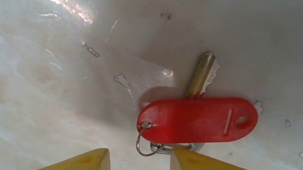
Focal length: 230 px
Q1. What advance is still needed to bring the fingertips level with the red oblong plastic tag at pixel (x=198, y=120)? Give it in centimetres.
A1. About 0.7 centimetres.

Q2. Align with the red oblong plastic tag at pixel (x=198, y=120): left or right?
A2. Right.

